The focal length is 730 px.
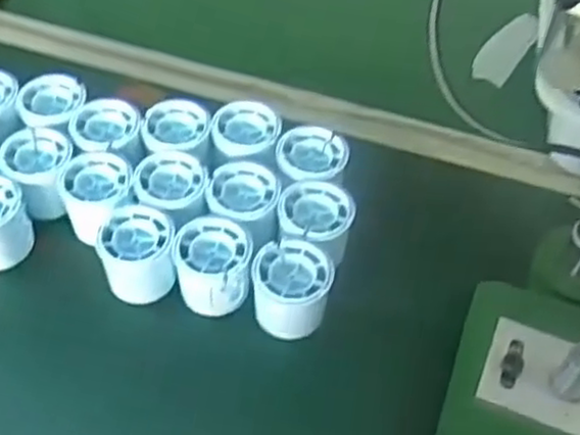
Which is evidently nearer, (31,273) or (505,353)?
(505,353)

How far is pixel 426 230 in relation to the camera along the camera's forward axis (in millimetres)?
604

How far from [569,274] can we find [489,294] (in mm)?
56

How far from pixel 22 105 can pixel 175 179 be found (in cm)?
15.3

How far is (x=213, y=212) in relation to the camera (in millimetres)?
531

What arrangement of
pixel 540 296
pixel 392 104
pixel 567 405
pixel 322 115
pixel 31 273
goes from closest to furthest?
pixel 567 405
pixel 540 296
pixel 31 273
pixel 322 115
pixel 392 104

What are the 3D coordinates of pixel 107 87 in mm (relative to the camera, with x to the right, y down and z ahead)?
(-174, -124, 690)

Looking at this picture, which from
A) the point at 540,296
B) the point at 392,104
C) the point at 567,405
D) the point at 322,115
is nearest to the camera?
the point at 567,405

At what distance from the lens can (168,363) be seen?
59.7 centimetres

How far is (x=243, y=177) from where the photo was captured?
553mm

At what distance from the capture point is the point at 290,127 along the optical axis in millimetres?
587

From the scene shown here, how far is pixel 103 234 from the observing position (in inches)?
20.25

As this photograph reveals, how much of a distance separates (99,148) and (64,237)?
7.9cm

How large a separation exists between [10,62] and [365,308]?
0.43m

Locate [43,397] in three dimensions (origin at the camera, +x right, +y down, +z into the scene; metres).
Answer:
(-0.197, 0.144, 0.578)

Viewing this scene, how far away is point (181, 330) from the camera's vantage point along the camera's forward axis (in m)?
0.60

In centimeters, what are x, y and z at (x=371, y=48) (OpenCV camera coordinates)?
(9.6, -20.1, 86.8)

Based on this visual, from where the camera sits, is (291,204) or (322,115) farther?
(322,115)

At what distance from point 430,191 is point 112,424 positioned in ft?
1.07

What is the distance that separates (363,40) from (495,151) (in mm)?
293

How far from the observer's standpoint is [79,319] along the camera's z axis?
23.20 inches

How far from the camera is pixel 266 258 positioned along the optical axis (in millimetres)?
507

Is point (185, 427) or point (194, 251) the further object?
point (185, 427)
